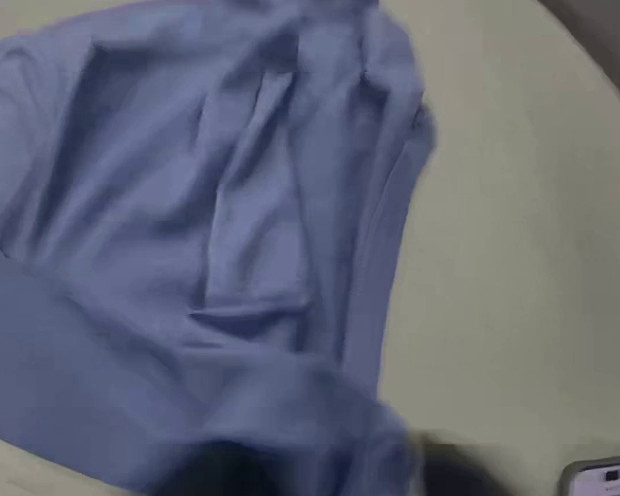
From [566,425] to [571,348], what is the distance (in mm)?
43

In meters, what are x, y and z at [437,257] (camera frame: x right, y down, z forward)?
(0.064, 0.004, 0.159)

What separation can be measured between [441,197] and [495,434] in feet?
0.421

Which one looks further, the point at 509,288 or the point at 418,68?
the point at 418,68

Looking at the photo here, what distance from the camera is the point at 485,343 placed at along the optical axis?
0.453ft

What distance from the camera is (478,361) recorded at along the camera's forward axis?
5.28 inches

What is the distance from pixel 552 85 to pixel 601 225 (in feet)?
0.646

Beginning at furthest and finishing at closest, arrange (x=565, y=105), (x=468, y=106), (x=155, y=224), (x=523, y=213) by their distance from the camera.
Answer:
(x=565, y=105) → (x=468, y=106) → (x=523, y=213) → (x=155, y=224)

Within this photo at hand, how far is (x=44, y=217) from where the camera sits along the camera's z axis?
0.119 meters

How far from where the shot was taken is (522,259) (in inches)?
6.37

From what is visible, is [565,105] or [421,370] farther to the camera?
[565,105]

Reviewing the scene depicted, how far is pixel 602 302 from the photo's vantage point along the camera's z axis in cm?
15.2

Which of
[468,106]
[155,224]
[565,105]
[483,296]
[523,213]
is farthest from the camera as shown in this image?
[565,105]

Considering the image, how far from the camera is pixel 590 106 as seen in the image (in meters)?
0.272

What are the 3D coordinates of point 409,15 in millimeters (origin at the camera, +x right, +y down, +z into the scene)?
(103, -262, 302)

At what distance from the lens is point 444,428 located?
0.393 ft

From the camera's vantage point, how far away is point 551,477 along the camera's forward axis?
0.346 ft

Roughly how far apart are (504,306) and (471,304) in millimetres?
20

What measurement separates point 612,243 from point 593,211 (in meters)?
0.028

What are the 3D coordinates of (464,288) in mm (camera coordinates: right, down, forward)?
(76, 18, 151)

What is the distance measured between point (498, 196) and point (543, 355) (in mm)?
99

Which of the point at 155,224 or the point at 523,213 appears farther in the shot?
the point at 523,213

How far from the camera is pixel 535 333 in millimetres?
141
